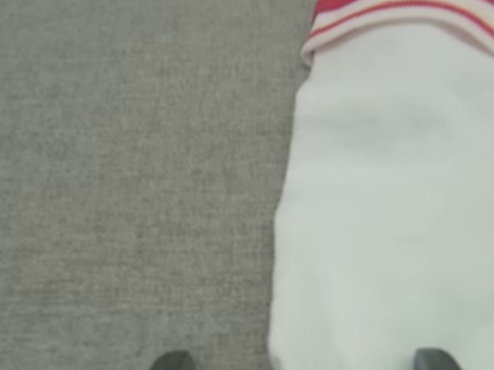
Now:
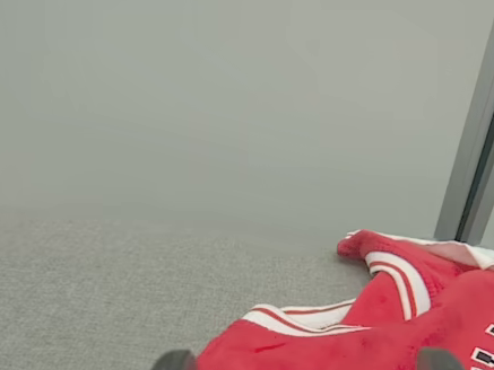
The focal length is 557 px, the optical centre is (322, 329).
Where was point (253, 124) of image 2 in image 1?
out of view
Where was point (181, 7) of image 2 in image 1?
out of view
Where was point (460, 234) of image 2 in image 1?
out of view
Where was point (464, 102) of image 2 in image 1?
out of view
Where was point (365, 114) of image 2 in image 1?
out of view
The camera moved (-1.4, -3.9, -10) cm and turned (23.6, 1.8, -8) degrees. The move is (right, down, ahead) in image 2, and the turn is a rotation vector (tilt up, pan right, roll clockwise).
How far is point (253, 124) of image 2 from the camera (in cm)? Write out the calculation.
Match in image 1: out of view, so can't triangulate
Depth by eye: about 67.3 cm
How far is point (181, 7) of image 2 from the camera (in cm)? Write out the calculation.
Match in image 1: out of view, so can't triangulate
Depth by eye: about 60.2 cm
